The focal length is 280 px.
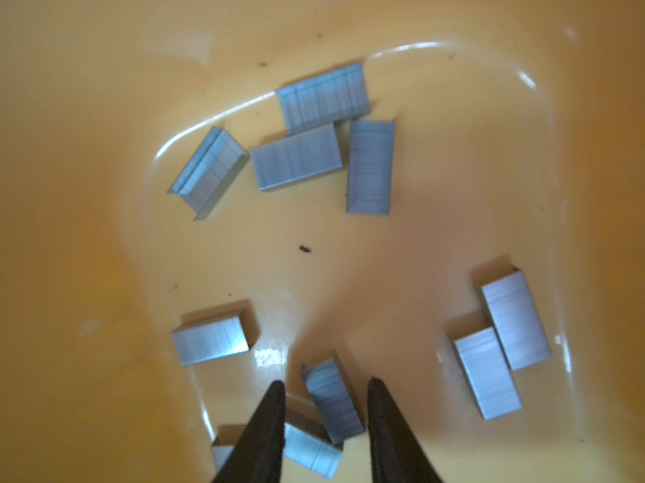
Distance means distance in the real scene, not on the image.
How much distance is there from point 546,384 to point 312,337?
0.076 metres

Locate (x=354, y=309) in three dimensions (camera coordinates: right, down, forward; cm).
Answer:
(1.1, 2.1, 9.5)

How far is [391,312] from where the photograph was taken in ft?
0.304

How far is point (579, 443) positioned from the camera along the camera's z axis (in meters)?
0.089

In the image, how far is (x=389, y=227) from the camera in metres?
0.089

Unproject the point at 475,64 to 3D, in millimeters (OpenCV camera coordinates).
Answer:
(43, -47, 78)

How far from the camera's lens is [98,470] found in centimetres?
8.3

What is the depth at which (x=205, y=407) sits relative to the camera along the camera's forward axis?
0.356 feet

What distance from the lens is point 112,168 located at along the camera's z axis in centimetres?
9.0

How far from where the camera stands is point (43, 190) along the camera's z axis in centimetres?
7.6

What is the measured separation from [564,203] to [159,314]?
0.135 meters

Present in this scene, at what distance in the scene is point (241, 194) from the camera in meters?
0.095

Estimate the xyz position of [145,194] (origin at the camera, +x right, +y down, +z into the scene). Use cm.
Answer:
(-6.2, -1.5, 9.9)

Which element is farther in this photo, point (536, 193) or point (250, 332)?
point (250, 332)

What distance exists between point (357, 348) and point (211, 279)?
56 millimetres

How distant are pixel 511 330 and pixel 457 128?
0.192 feet

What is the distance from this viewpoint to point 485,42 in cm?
7.5

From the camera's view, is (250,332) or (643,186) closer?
(643,186)

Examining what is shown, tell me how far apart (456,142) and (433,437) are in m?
0.092

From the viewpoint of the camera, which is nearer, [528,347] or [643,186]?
[643,186]
